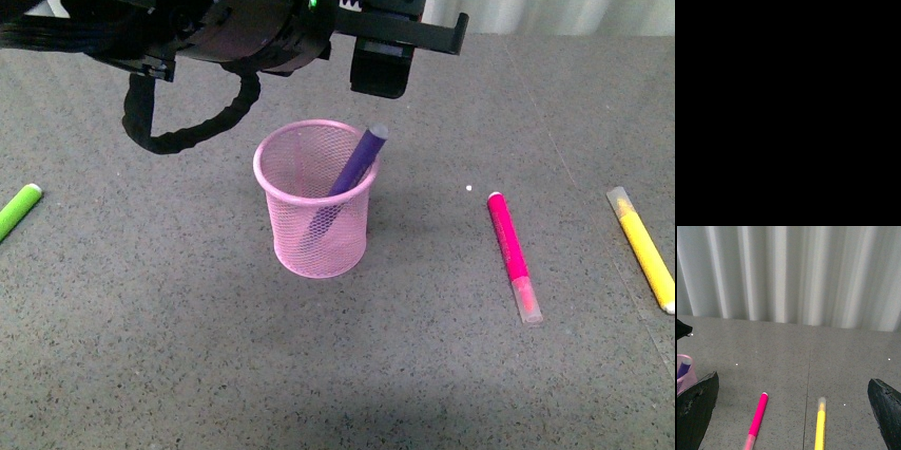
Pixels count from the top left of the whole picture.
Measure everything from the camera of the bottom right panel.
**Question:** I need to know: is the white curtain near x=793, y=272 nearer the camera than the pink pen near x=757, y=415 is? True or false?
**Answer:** false

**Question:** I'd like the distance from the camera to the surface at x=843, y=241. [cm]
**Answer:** about 58.4 cm

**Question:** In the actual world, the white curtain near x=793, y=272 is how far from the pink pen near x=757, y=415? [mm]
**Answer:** about 474 mm

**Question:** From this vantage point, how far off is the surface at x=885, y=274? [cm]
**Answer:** about 61.5 cm

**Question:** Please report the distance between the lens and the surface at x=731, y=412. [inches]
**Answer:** about 14.1 in

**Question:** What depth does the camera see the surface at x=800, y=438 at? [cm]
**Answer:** about 31.9 cm

